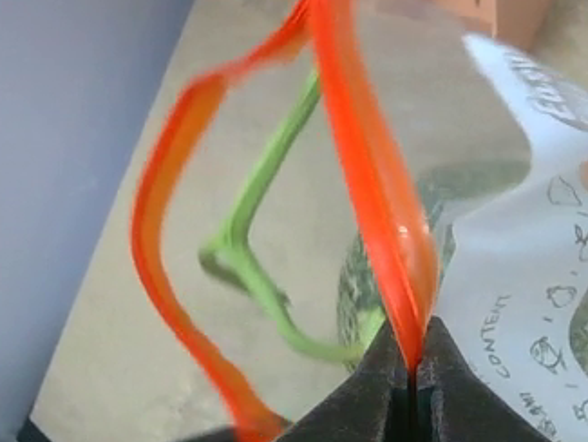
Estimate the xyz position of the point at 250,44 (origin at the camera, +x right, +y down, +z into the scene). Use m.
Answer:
(-0.029, -0.127, 0.534)

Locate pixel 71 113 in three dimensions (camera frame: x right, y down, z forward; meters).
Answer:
(-0.170, -0.083, 0.597)

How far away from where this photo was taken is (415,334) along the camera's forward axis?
4.96 inches

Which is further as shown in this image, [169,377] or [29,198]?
[29,198]

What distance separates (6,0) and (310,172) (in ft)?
0.804

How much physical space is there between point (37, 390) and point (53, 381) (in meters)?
0.058

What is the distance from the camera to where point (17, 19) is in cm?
54.6

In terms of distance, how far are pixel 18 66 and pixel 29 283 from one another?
0.177m

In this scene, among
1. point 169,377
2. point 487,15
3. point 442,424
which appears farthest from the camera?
point 169,377

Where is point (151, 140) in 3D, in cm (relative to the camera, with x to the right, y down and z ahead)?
(-11.0, -6.3, 59.2)

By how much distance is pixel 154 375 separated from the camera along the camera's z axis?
0.541m

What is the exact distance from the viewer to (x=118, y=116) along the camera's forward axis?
2.039ft

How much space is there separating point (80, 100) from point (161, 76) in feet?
0.230

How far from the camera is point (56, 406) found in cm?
60.5

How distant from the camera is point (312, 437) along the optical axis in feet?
0.275

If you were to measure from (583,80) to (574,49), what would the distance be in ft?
0.064

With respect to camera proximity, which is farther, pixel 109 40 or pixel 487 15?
pixel 109 40

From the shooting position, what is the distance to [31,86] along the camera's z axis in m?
0.568

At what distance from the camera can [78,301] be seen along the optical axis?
61.2 cm

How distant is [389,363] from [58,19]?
0.518m

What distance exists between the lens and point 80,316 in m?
0.607

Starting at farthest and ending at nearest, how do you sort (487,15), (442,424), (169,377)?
(169,377)
(487,15)
(442,424)
